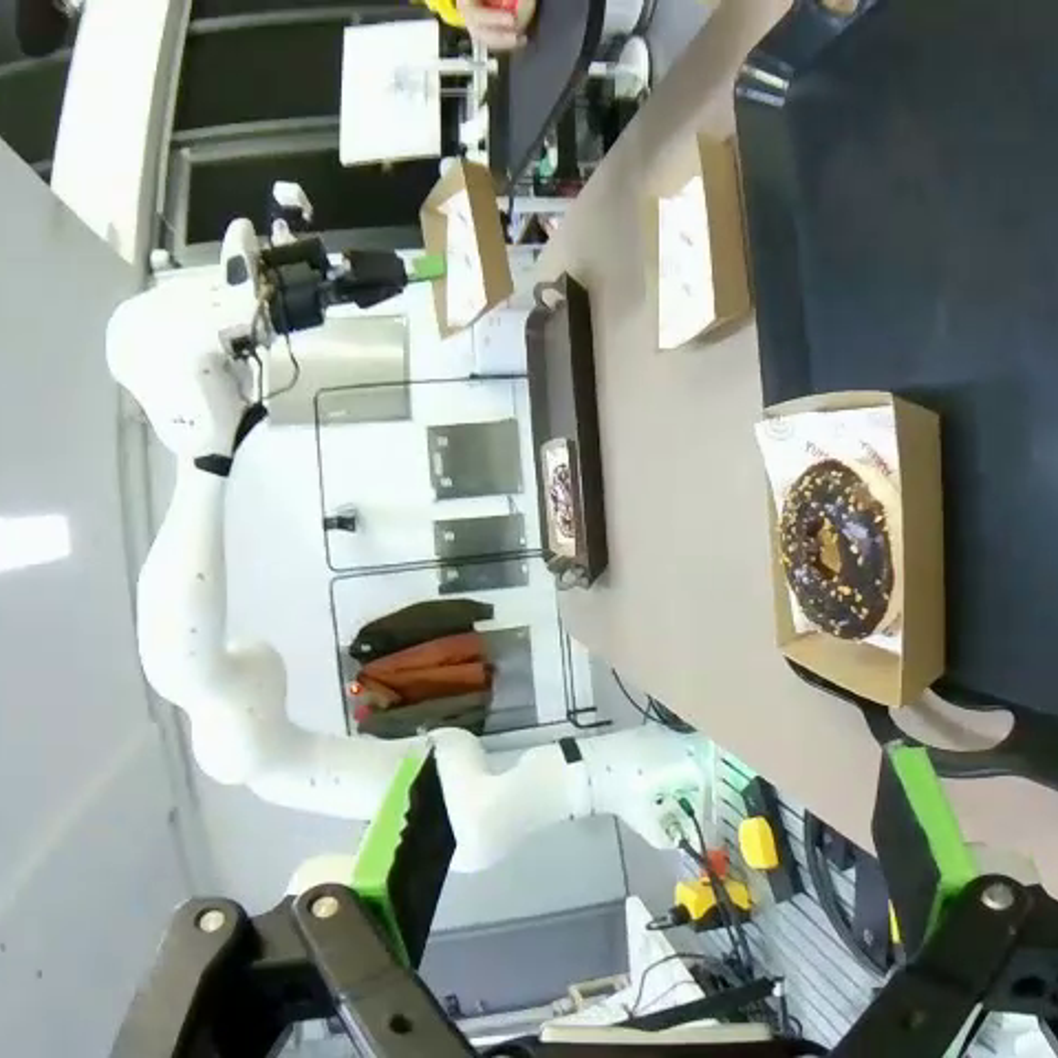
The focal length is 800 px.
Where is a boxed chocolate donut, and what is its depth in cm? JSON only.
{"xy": [849, 457], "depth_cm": 38.7}
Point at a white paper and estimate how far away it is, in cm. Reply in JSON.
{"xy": [389, 109], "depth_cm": 283.9}
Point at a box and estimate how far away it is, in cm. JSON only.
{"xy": [889, 677], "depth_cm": 37.4}
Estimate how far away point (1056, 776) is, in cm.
27.0
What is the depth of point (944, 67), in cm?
30.5
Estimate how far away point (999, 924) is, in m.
0.083
